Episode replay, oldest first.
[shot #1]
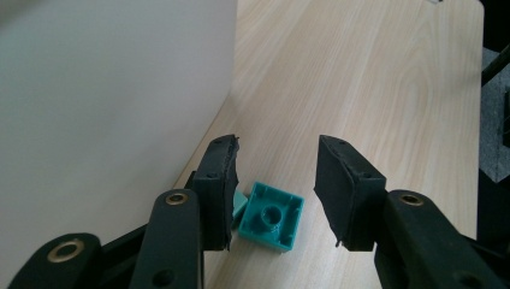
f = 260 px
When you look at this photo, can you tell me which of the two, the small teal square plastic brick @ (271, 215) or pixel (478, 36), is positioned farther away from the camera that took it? pixel (478, 36)
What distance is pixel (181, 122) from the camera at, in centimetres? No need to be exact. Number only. 14
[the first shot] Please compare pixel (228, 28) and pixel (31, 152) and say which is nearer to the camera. pixel (31, 152)
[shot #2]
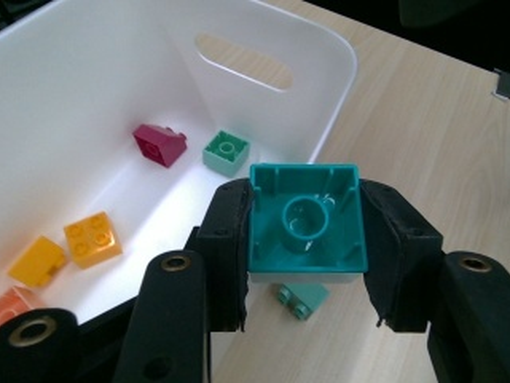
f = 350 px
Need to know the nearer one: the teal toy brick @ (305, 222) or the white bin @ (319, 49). teal toy brick
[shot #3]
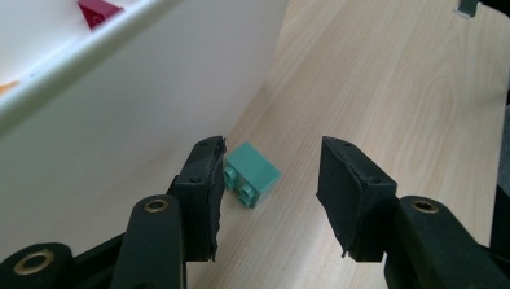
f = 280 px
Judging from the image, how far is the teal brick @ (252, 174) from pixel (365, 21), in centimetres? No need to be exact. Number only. 25
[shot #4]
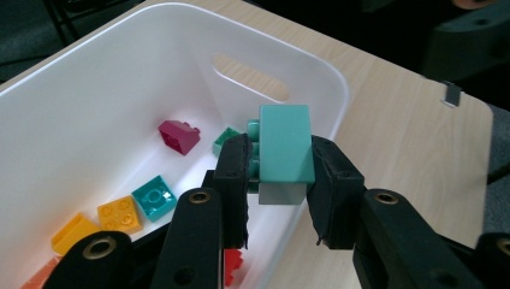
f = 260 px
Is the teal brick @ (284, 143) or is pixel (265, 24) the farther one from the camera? pixel (265, 24)
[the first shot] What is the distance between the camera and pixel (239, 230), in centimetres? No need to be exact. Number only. 15
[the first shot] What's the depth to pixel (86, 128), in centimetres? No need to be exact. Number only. 8
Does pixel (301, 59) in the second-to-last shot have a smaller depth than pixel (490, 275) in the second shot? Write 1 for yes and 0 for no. 0
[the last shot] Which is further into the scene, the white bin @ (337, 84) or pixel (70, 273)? white bin @ (337, 84)
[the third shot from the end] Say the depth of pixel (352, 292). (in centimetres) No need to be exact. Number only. 27
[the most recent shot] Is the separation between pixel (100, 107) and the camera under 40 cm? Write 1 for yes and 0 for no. 1
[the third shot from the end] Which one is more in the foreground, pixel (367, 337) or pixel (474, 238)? pixel (367, 337)
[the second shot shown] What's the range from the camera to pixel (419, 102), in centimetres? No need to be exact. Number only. 39
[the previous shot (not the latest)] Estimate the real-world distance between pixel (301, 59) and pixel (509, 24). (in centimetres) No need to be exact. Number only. 28
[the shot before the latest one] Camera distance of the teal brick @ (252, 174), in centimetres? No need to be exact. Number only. 17
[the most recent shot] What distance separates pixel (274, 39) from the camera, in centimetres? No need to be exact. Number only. 20
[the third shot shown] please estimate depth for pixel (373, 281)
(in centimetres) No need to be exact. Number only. 18
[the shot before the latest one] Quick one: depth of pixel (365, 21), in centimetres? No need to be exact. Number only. 31
